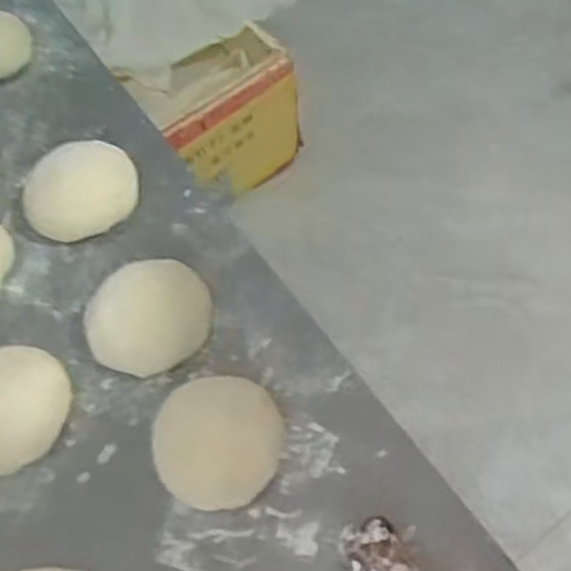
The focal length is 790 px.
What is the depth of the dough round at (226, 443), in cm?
40.5
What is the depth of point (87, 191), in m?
0.488
